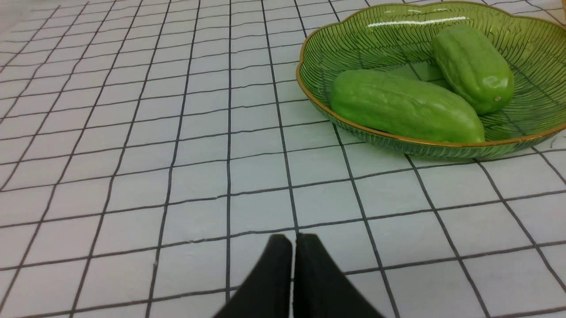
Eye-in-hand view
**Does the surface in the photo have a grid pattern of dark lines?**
Yes, the surface has a grid pattern of dark lines.

**Camera-to-surface at (x=136, y=161) range? In centimeters, please. Round it.**
35

**Can you tell how far the green plate @ (x=318, y=58) is from the camera? In centimeters, please. Round it.**
41

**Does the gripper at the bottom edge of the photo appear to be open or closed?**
The gripper appears to be closed.

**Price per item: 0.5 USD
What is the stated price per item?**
The stated price per item is 0.5 USD.

**I want to know how far the surface at (x=352, y=67) is from the camera. In centimeters, please. Round it.**
43

**Does the surface at (x=46, y=81) sit beyond the 20 centimetres mark from the camera? (Y/N)**
Y

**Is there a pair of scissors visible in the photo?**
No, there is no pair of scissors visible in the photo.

